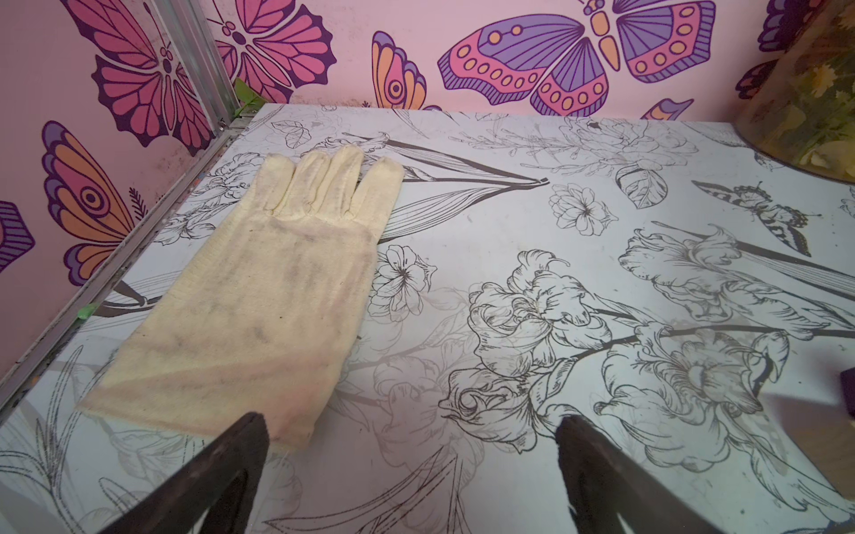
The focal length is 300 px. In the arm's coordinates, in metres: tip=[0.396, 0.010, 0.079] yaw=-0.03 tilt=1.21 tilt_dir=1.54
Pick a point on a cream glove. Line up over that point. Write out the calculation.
Cream glove: at (258, 296)
Going straight down, the gripper lands at: (413, 474)
Gap right in the picture ≈ -0.104 m
Gap up in the picture ≈ 0.093 m
Picture right, in the arm's axes = (cos(yaw), sin(yaw)) = (cos(-0.03), sin(-0.03)) = (1.000, -0.030)
Picture up, in the arm's axes = (-sin(yaw), cos(yaw)) = (0.030, 1.000)
Move = gap right × picture right + gap up × picture up = -0.104 × (1.000, -0.030) + 0.093 × (0.030, 1.000) = (-0.101, 0.096) m
Goal = tip + move = (0.396, 0.010) + (-0.101, 0.096) = (0.295, 0.106) m
Distance to move = √((-0.101)² + 0.096²) = 0.139 m
Lined up to begin with (within 0.02 m)? 0.139 ≥ 0.02, so no
